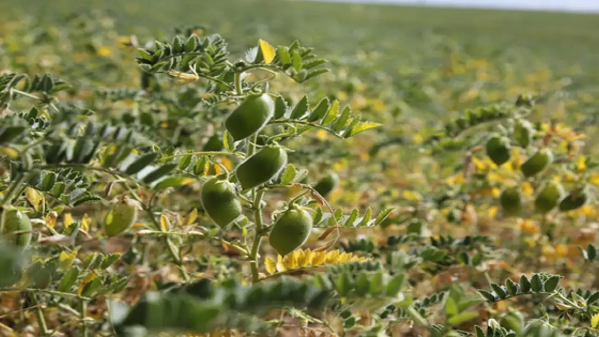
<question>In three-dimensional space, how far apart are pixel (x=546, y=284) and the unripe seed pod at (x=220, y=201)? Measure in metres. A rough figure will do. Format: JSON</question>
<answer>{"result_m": 0.17}</answer>
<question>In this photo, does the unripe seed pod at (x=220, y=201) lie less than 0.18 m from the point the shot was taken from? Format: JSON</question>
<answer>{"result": false}</answer>
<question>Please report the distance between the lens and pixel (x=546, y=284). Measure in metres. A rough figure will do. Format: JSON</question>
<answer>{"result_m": 0.43}</answer>
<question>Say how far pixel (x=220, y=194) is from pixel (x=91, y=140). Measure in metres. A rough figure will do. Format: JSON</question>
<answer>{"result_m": 0.07}</answer>
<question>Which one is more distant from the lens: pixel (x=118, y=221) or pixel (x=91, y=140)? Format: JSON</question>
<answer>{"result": "pixel (x=118, y=221)"}</answer>
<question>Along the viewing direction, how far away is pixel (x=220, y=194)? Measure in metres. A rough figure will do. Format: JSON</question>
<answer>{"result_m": 0.40}</answer>
